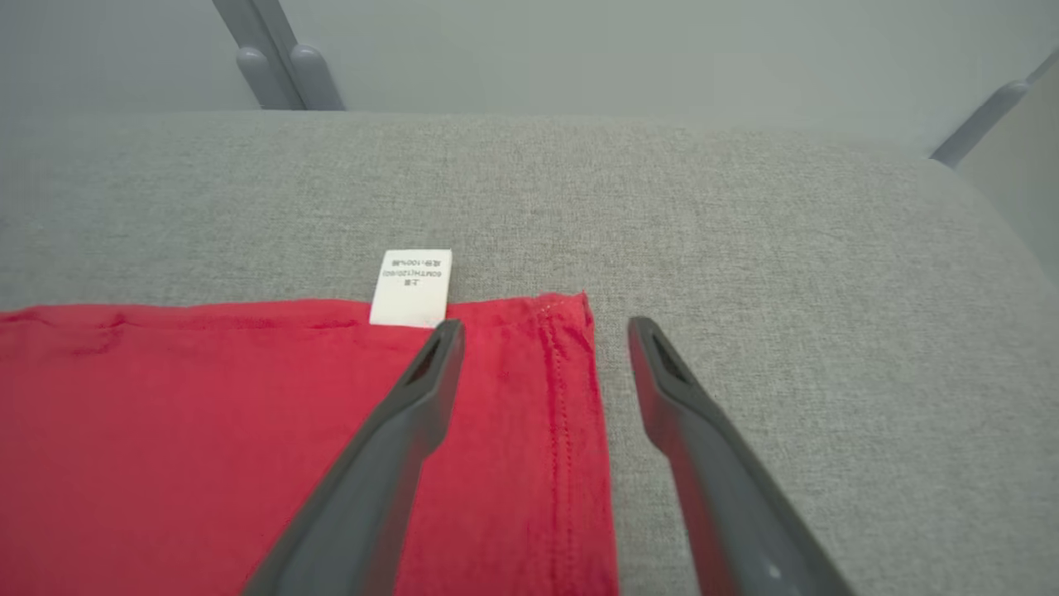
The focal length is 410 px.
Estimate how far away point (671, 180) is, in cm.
20.9
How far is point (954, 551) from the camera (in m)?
0.129
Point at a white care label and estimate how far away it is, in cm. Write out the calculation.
Position in the image: (411, 286)
Opposite edges: (407, 326), (415, 249)
Size in pixels = √((415 − 407)² + (326 − 249)²) = 77 px
Actual size ≈ 3.0 cm
Depth = focal length × actual size ÷ size in pixels = 410 × 3.0 ÷ 77 = 16.0 cm
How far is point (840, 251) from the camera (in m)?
0.191
